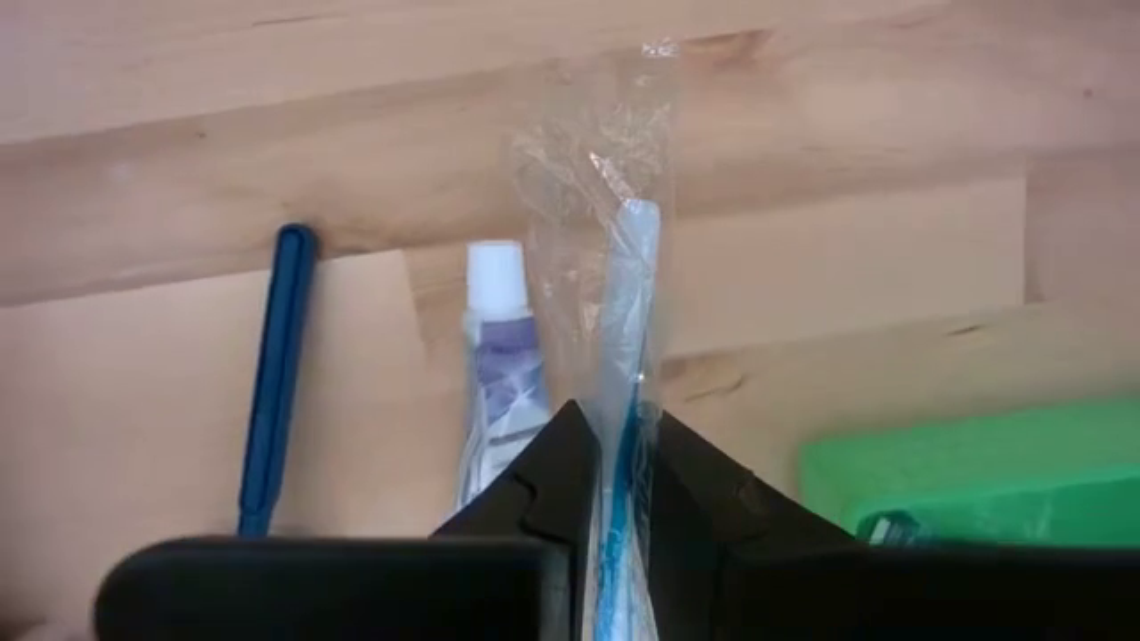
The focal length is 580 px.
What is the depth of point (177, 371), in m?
0.176
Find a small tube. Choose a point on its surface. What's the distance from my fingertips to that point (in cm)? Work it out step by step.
Where the fingertips would meet: pixel (622, 424), depth ≈ 10.9 cm
Small tube: pixel (508, 399), depth ≈ 16.0 cm
Ahead = object depth - fingertip depth = 16.0 - 10.9 = 5.1 cm
Right of the fingertips ≈ -2.7 cm
Down from the fingertips ≈ 0.2 cm
Total distance = √(ahead² + right² + down²) = √(5.1² + (-2.7)² + 0.2²) = 5.8 cm
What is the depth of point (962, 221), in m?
0.175
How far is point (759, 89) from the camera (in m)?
0.165
